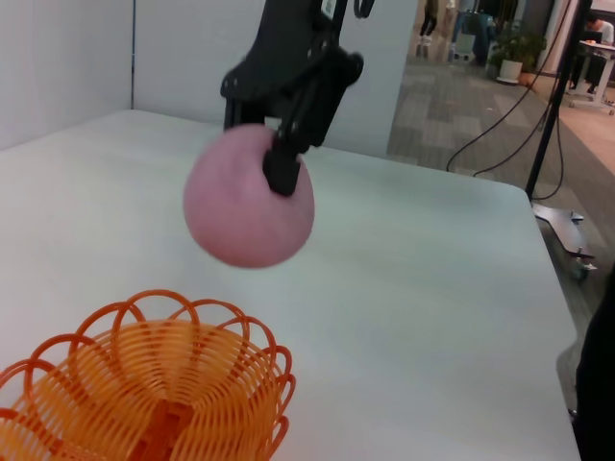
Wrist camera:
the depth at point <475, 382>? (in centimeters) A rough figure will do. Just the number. 37
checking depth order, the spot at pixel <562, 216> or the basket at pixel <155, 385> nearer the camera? basket
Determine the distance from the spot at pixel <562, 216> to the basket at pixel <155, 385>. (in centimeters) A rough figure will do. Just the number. 213
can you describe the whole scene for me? a dark gripper is holding a round pink object over a white table, with an orange woven basket with a looped rim in the near left corner. behind the table there's a pale panel, and to the right a floor with black cables running across it. farther back you can see a potted plant and some people.
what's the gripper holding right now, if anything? it's holding a smooth, round pink object above the table.
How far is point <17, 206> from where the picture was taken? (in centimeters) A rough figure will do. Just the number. 52
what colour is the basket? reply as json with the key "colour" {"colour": "orange"}
